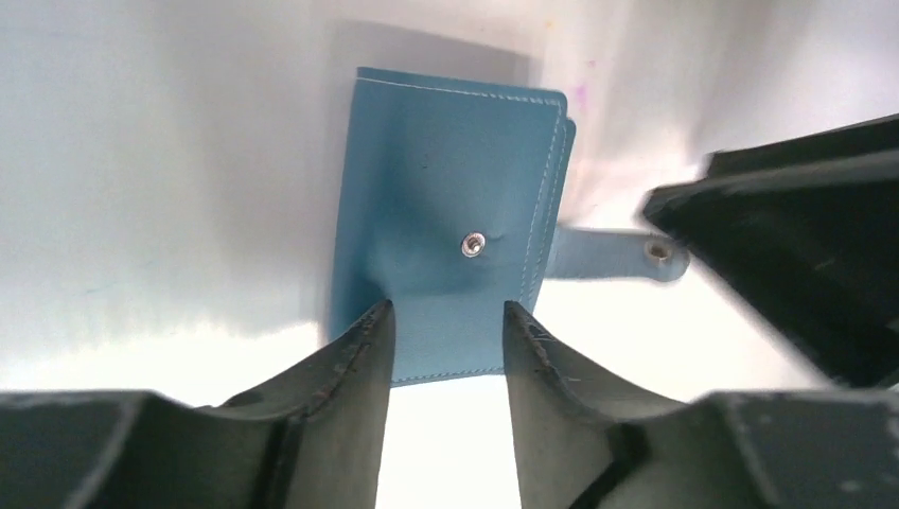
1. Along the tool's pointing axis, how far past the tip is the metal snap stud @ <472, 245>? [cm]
1.7
